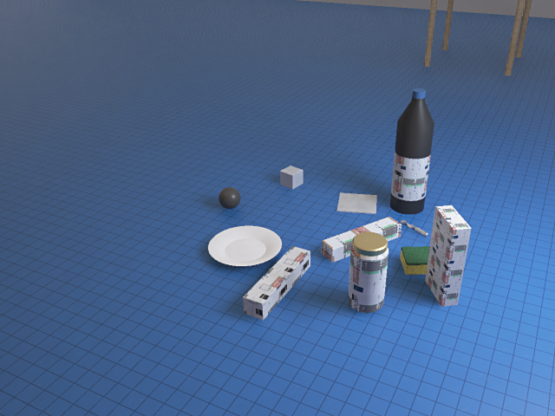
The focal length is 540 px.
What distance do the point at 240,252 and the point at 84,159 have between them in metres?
0.759

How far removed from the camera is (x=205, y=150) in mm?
1754

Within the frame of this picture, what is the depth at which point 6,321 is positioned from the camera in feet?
3.433

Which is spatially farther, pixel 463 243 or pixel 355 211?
pixel 355 211

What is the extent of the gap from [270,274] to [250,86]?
1.452 metres

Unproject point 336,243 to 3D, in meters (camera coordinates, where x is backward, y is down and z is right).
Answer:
(-1.188, 0.080, 0.130)

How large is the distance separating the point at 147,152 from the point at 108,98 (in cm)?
64.2

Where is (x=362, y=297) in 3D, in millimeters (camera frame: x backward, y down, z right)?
(-1013, 170, 162)

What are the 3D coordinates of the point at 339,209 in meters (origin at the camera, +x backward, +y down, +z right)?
(-1.390, 0.003, 0.161)

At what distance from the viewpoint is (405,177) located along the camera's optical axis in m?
1.316

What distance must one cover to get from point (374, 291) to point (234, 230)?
1.355 feet

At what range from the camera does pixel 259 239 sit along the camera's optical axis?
1.267 m

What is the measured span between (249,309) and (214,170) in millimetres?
676

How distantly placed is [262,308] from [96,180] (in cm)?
79.4

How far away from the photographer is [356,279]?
3.287ft

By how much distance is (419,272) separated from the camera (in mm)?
1135

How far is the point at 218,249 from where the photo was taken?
4.027 ft

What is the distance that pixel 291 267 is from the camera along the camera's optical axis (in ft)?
3.629

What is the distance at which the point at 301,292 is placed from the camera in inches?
43.23
